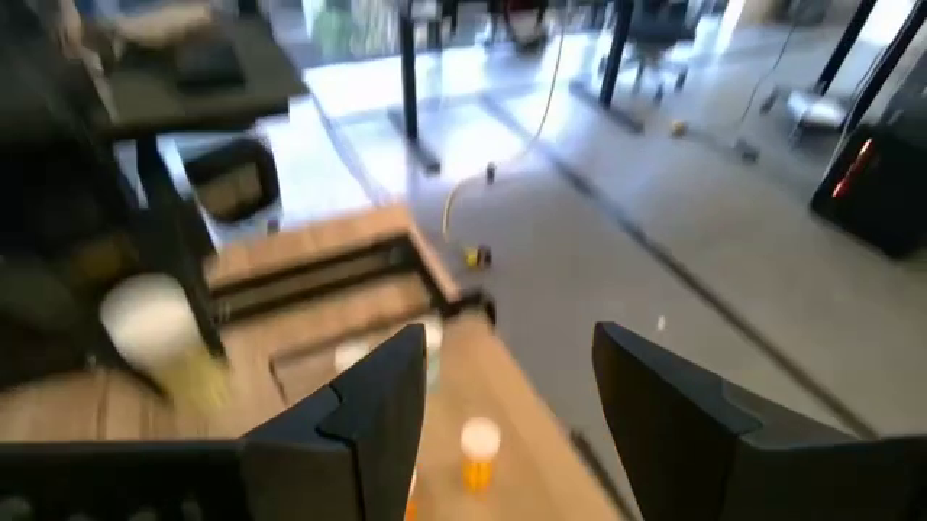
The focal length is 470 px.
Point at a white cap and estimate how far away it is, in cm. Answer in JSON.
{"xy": [481, 434], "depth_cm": 31.7}
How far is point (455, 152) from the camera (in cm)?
272.2
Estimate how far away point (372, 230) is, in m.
0.793
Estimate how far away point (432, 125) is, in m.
2.967
